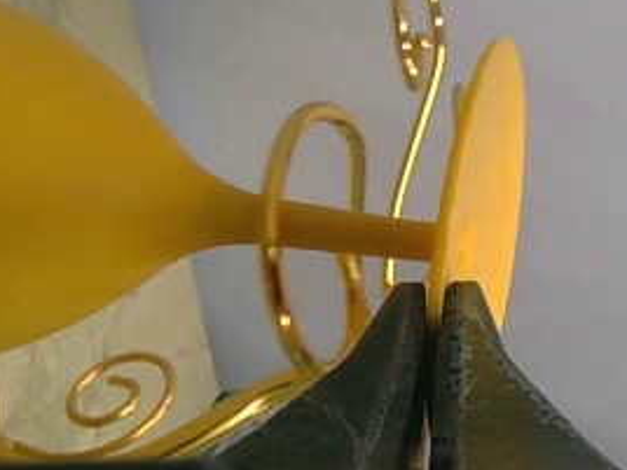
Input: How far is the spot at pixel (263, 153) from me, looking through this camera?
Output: The spot at pixel (263, 153) has a depth from the camera of 87.9 centimeters.
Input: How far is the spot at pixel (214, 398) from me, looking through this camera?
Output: The spot at pixel (214, 398) has a depth from the camera of 95.0 centimeters.
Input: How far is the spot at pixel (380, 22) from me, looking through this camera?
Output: The spot at pixel (380, 22) has a depth from the camera of 80.0 centimeters.
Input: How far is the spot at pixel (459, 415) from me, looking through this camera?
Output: The spot at pixel (459, 415) has a depth from the camera of 8.9 centimeters.
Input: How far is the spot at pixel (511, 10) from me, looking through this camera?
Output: The spot at pixel (511, 10) has a depth from the camera of 76.4 centimeters.
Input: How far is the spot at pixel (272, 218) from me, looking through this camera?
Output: The spot at pixel (272, 218) has a depth from the camera of 16.6 centimeters.
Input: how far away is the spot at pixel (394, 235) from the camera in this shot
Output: Seen from the camera, the spot at pixel (394, 235) lies at a depth of 15.8 centimeters.
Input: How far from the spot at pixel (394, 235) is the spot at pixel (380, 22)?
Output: The spot at pixel (380, 22) and the spot at pixel (394, 235) are 67.0 centimeters apart.
